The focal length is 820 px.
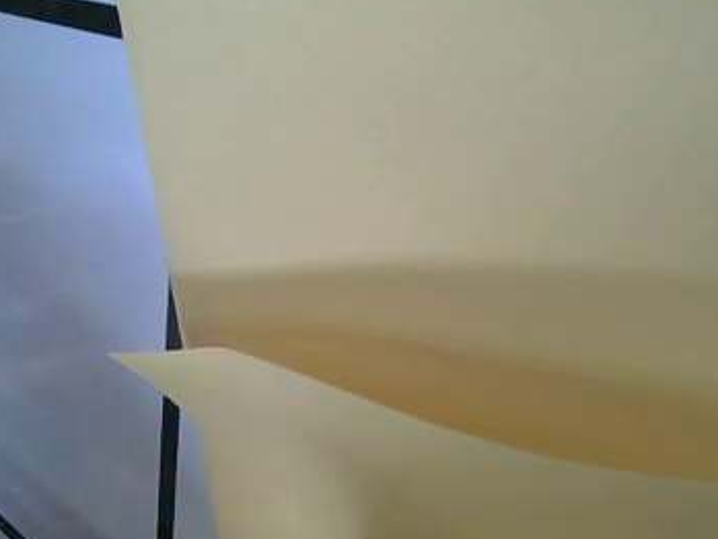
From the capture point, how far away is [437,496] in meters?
0.083

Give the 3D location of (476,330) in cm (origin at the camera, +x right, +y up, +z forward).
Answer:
(1.1, -0.6, 7.8)

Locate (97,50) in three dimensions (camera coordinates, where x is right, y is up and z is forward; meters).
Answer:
(-0.035, 0.029, 0.113)

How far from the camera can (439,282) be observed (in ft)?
0.263

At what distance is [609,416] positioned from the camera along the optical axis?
2.75 inches

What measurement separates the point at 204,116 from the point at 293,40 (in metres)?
0.017

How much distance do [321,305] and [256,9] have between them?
0.033 meters

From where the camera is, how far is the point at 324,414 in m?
0.092

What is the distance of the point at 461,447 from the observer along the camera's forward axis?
80mm

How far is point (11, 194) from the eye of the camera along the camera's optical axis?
0.442 feet

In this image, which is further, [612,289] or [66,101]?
[66,101]

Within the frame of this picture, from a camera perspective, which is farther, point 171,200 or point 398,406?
point 171,200

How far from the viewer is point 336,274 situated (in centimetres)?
8.9

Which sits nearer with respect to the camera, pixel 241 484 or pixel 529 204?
pixel 529 204

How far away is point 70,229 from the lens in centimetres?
12.4
